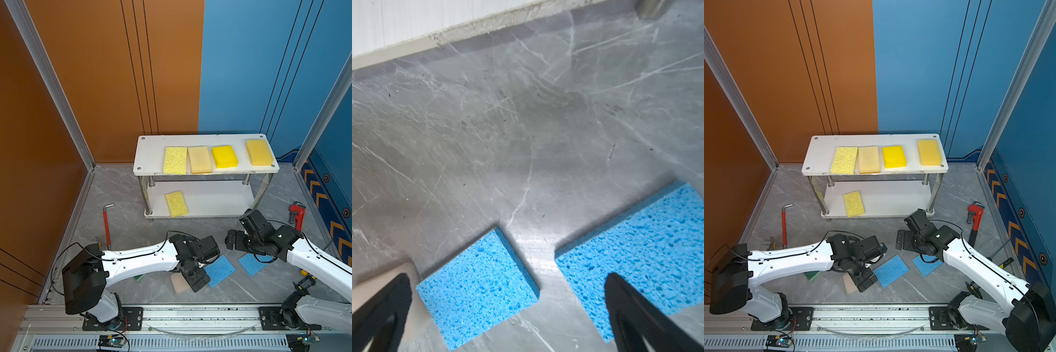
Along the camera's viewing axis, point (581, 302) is 0.19 m out.
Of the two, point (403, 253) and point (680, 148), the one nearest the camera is point (680, 148).
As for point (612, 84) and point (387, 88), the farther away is point (387, 88).
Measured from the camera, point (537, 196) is 0.20 m away.
